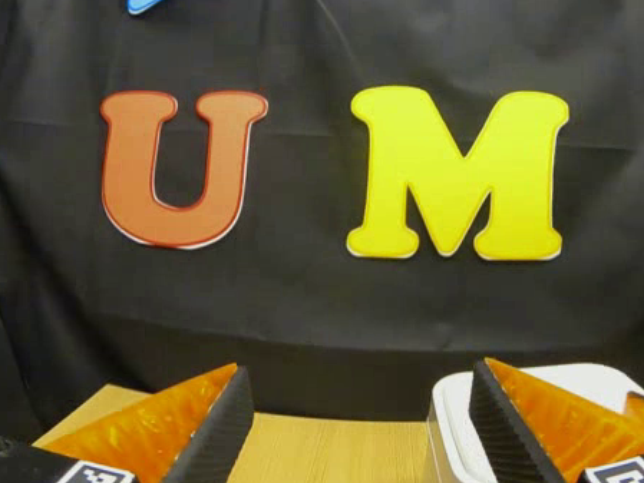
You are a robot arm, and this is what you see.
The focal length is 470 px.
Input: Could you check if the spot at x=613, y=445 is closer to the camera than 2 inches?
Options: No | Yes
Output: No
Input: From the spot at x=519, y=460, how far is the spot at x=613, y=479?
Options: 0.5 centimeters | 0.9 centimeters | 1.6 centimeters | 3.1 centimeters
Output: 3.1 centimeters
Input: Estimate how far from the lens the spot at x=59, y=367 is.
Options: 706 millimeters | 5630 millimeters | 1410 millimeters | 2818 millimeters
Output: 706 millimeters
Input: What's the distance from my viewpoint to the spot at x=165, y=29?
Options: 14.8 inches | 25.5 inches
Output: 25.5 inches
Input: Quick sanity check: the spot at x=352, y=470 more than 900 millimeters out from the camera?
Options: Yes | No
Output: No
